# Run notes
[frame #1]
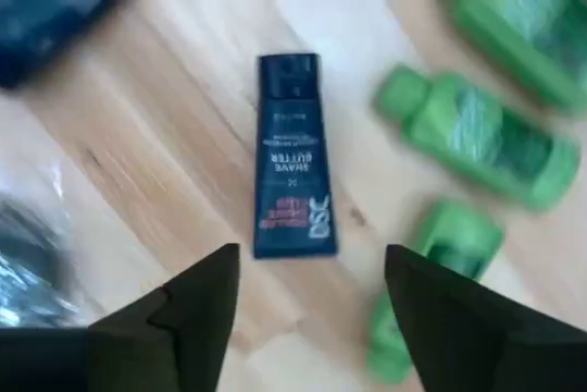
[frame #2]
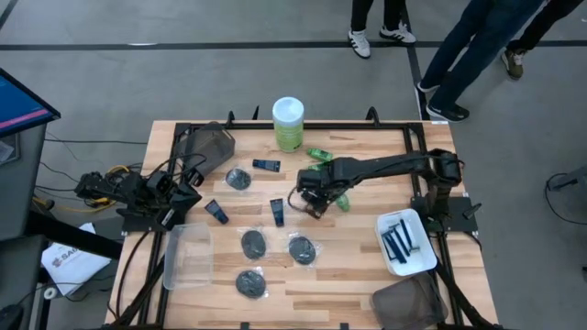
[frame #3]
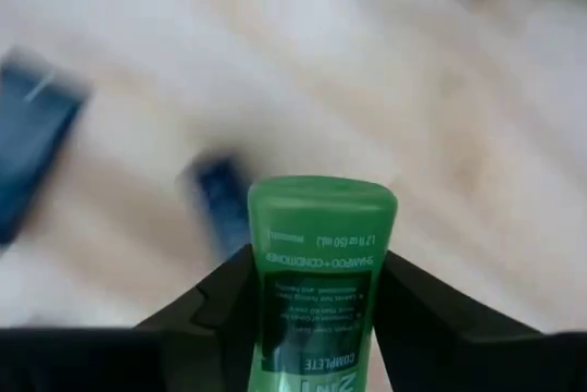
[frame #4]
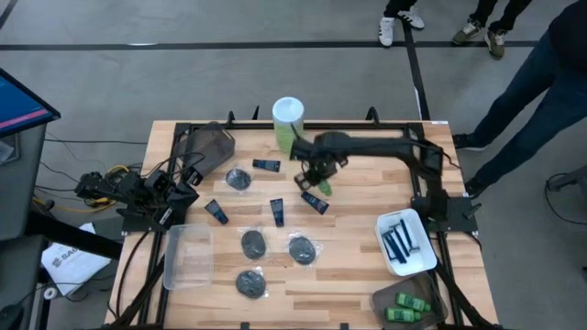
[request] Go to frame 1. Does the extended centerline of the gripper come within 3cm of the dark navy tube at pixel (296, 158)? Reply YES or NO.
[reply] YES
